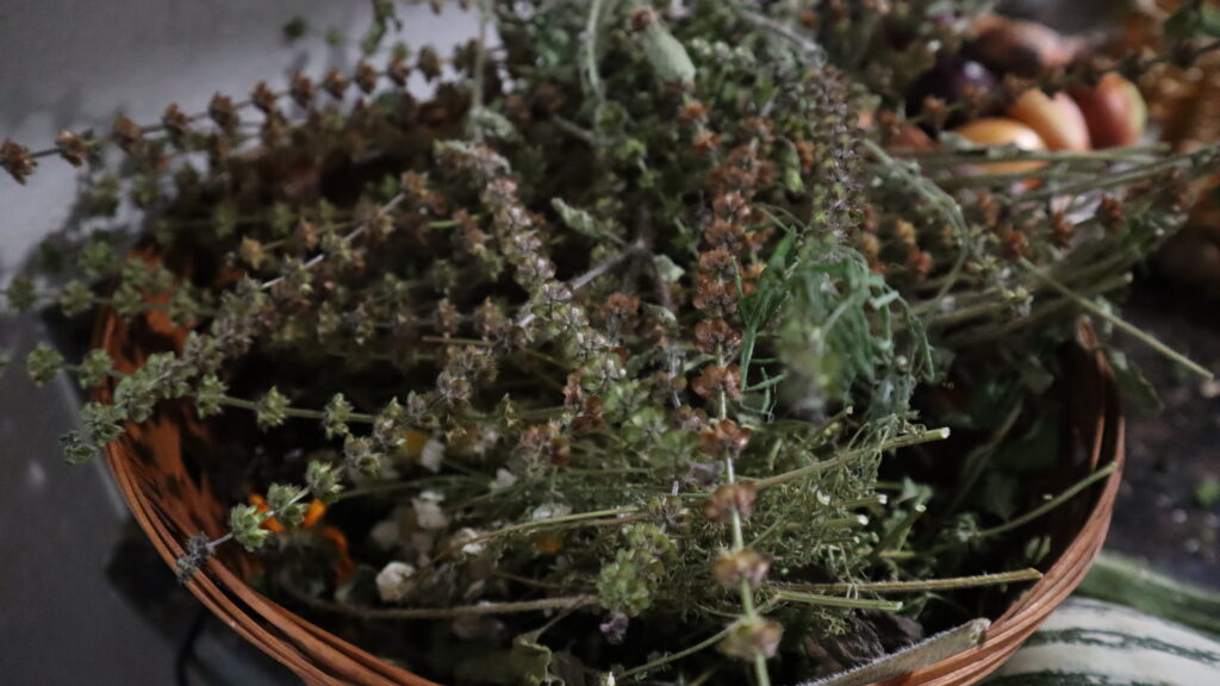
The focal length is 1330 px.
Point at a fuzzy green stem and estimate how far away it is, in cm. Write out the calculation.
Location: (920, 585)
Opposite edges: (780, 587), (1039, 578)
Apparent size = sqrt((1039 - 780)**2 + (587 - 578)**2) = 259 px
Physical size ~ 9.1 cm
Distance = focal length * physical size / apparent size = 1330 * 9.1 / 259 = 46.7 cm
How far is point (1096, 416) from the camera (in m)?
0.585
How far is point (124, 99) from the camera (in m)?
0.635
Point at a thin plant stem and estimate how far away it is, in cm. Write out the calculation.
Location: (444, 610)
Opposite edges: (293, 596), (596, 603)
Apparent size = sqrt((596 - 293)**2 + (603 - 596)**2) = 303 px
Physical size ~ 11.4 cm
Distance = focal length * physical size / apparent size = 1330 * 11.4 / 303 = 50.0 cm
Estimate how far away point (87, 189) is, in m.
0.631
